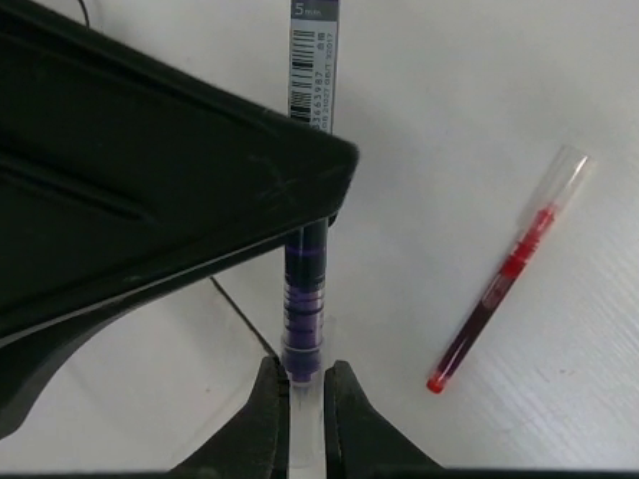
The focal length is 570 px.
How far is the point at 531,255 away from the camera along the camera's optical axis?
273mm

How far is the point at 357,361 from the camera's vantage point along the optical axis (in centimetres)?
32.5

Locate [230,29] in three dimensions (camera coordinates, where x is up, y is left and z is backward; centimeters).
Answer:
(12.3, 5.2, -34.3)

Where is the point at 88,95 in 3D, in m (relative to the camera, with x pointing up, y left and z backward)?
(0.023, 0.037, -0.092)

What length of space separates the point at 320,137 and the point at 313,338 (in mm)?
55

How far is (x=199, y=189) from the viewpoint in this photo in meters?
0.093

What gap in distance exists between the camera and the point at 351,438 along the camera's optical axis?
88mm

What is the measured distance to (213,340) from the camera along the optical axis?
369 mm

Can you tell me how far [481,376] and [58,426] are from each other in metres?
0.356

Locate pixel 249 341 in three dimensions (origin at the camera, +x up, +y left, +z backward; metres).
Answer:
(-0.065, 0.044, -0.357)

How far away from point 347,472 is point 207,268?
1.71 inches

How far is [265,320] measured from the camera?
35.2 cm

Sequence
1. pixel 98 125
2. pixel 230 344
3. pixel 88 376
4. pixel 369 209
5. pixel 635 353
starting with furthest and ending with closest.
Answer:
pixel 88 376 > pixel 230 344 > pixel 369 209 > pixel 635 353 > pixel 98 125

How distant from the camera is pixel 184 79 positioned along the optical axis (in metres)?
0.092

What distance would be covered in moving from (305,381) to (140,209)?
0.207ft

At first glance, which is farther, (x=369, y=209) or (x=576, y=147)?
(x=369, y=209)

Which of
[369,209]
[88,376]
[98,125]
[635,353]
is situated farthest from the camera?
[88,376]

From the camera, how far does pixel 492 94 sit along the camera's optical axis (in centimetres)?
27.7

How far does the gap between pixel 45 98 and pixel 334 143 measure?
0.155ft

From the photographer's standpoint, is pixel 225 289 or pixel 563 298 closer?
pixel 563 298

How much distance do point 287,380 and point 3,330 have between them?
0.189ft

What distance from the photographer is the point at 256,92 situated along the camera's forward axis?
1.111 feet
